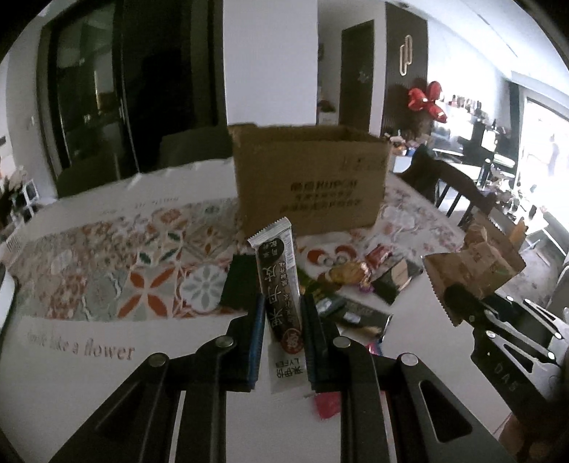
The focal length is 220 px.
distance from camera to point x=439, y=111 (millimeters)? 1842 mm.
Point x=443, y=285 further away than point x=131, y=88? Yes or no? No.
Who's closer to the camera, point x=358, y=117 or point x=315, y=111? Point x=315, y=111.
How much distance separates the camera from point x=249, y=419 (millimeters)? 144 mm.
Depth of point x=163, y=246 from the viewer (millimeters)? 338 mm.
